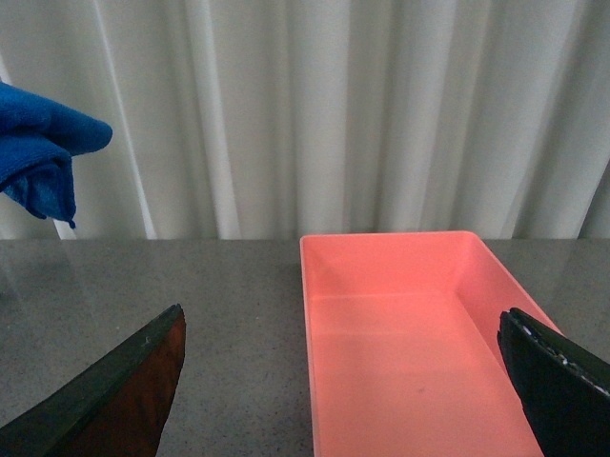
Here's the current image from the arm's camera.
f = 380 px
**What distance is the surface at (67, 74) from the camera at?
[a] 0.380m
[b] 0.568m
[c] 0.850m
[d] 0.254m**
[b]

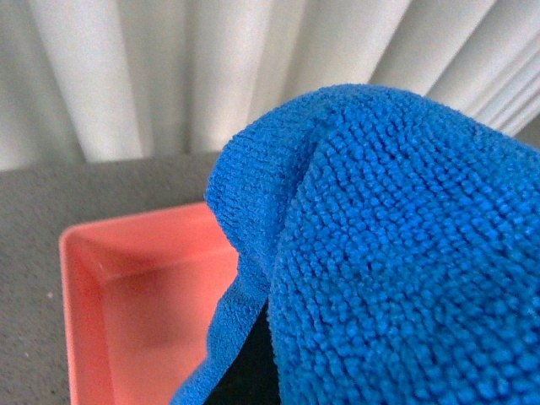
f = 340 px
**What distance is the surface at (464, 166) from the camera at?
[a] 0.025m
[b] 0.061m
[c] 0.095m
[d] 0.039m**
[b]

